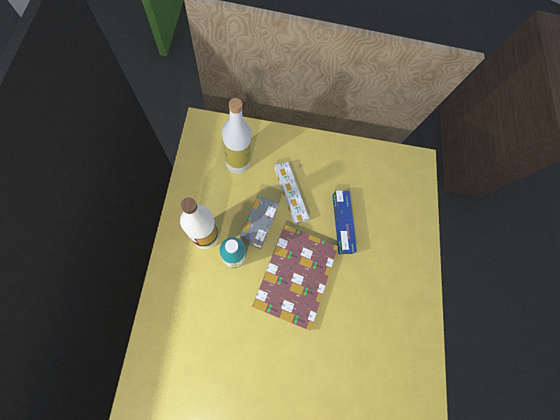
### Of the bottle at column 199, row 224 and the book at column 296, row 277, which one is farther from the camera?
The book lies farther out.

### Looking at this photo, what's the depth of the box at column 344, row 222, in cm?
Its depth is about 90.3cm.

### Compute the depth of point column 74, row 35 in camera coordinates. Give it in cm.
Point column 74, row 35 sits about 66.3cm away.

